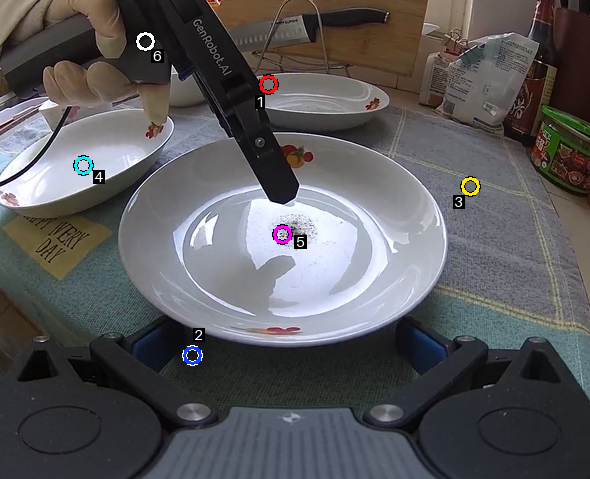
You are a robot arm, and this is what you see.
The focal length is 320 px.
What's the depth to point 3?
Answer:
Around 26.8 cm
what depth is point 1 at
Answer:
Around 39.9 cm
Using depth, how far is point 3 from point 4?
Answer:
Around 36.8 cm
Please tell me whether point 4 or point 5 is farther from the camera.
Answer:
Point 4
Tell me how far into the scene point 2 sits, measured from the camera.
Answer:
Around 14.1 cm
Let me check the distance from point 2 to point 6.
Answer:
Around 17.5 cm
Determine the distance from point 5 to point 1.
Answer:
Around 29.9 cm
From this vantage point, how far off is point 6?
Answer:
Around 15.1 cm
